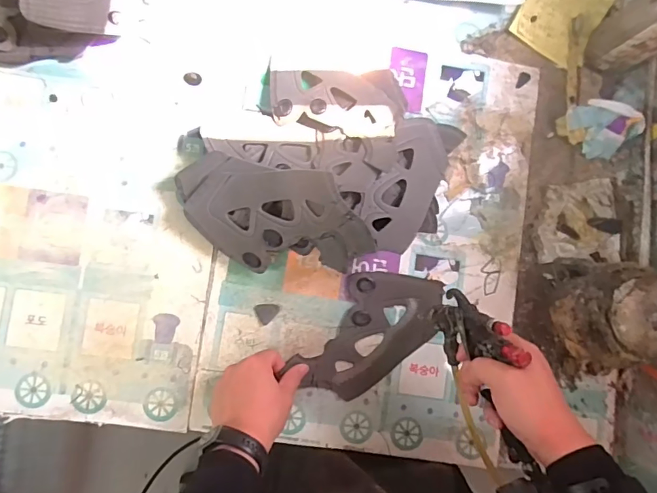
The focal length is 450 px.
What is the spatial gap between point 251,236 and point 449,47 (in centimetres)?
38.2

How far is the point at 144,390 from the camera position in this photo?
52.8 centimetres

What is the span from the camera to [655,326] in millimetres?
487

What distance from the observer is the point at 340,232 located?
0.49 meters

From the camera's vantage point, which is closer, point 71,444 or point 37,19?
point 37,19

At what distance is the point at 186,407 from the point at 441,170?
428 mm

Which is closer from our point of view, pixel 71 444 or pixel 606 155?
pixel 606 155

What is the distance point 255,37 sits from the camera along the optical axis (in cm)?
60.3

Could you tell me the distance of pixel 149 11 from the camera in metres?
0.57

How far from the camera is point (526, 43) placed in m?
0.65

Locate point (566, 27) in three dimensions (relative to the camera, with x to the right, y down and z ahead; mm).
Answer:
(334, -308, 661)

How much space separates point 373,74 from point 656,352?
1.470ft

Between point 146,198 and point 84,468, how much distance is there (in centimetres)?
108.1

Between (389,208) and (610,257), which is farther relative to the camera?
(610,257)

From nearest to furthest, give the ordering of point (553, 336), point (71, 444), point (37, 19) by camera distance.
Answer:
1. point (37, 19)
2. point (553, 336)
3. point (71, 444)

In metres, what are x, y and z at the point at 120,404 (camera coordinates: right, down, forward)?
(-0.251, 0.190, 0.526)

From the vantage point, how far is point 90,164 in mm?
547

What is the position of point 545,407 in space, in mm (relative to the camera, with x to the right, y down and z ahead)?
(182, 136, 395)

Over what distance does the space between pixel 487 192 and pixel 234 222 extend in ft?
1.11

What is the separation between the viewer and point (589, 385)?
2.036ft

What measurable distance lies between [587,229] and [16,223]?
73.3 centimetres

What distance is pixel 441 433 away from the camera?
58.3 centimetres

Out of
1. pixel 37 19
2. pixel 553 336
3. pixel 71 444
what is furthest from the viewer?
pixel 71 444
